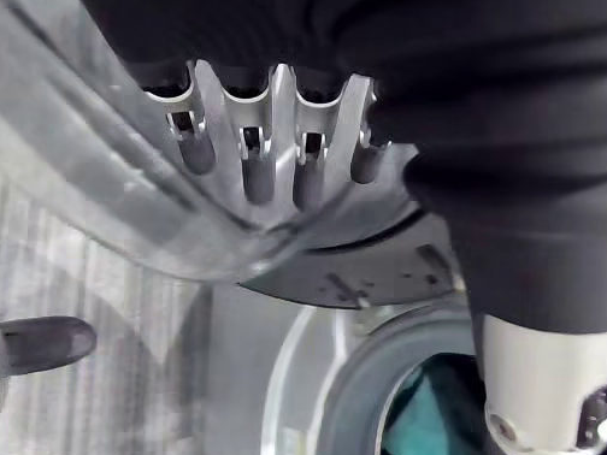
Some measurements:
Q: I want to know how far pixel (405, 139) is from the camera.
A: 0.067 m
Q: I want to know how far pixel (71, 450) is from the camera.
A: 0.480 m
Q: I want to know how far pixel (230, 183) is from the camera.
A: 0.184 m
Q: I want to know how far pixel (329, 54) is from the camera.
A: 0.073 m
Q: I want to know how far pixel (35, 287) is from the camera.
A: 0.500 m
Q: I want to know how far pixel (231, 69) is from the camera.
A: 0.102 m
